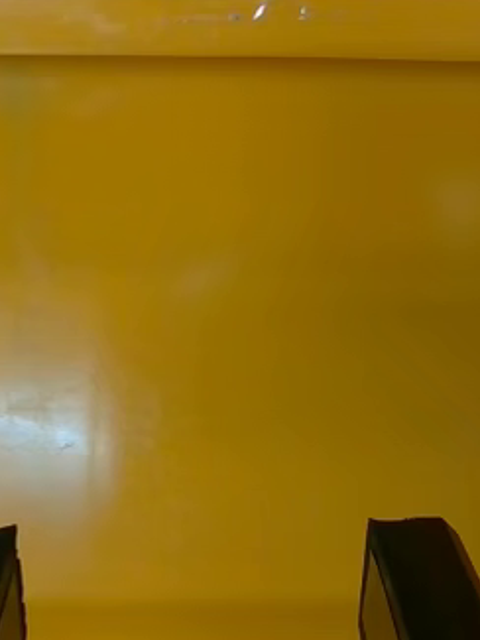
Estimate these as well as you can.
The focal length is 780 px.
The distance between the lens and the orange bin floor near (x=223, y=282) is 26.3 centimetres.
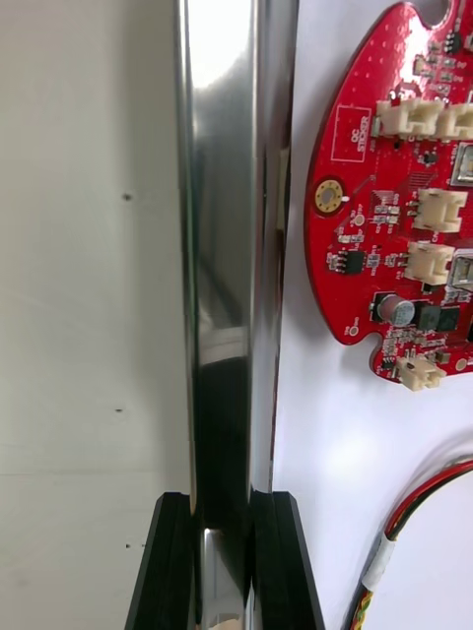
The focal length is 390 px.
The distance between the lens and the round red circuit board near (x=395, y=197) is 10.1 centimetres.
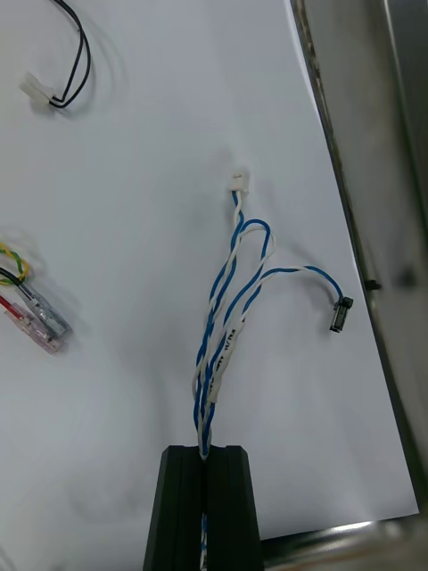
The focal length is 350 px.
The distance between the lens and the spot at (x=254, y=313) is 12.6 centimetres.
